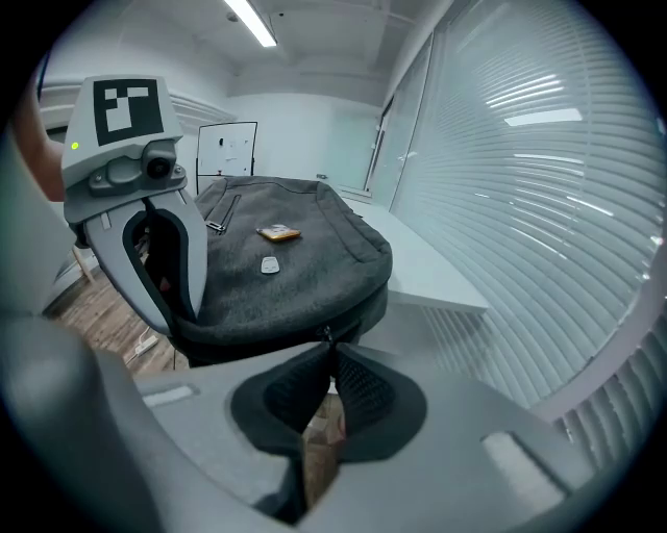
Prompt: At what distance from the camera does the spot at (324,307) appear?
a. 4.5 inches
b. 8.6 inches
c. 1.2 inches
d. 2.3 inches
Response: a.

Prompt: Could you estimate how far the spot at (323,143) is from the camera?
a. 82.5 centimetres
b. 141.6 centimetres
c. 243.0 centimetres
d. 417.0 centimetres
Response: c.

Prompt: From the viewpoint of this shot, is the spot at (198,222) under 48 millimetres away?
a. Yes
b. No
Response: b.

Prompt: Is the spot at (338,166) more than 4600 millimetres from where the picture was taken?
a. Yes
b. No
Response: b.

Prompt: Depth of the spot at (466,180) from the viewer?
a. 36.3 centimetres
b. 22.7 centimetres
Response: a.

